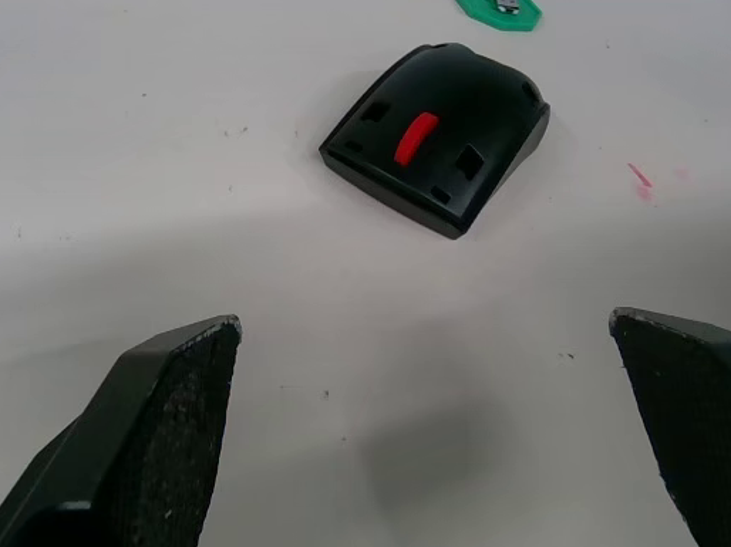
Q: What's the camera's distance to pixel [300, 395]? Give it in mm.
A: About 144 mm from the camera.
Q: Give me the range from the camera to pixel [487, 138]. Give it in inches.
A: Roughly 7.6 in from the viewpoint.
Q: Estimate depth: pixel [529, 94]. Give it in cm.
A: Approximately 21.1 cm.
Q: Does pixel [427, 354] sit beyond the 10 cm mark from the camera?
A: yes
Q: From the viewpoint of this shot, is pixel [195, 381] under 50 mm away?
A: no
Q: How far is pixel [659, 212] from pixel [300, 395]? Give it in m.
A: Approximately 0.167 m.
